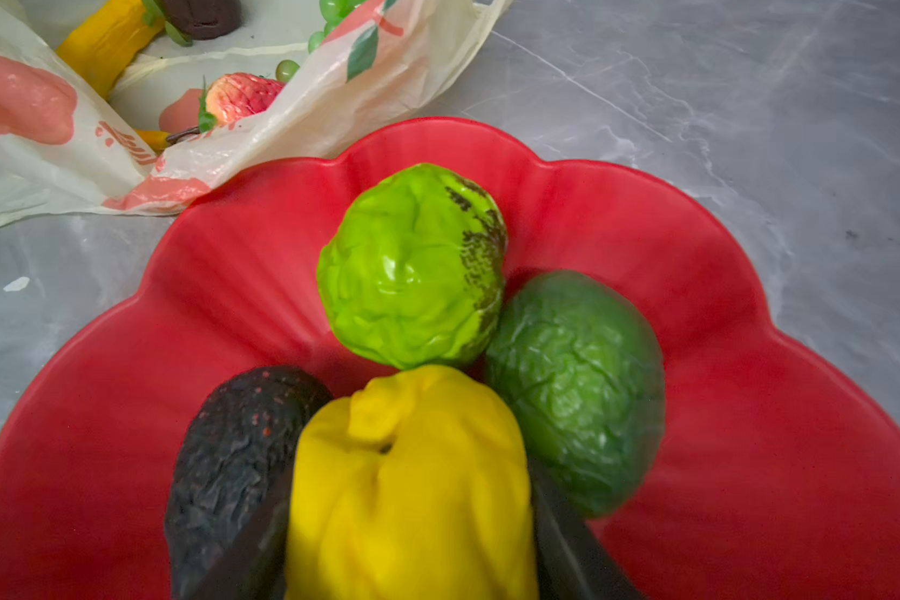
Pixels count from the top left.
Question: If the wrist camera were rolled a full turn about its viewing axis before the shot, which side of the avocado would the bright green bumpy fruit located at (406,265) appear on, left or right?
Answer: Right

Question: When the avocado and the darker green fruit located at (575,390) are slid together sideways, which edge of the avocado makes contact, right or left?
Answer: Right

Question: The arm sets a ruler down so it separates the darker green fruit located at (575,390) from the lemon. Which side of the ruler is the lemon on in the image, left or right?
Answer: Left

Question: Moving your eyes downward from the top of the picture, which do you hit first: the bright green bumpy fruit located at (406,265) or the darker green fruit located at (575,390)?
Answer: The bright green bumpy fruit

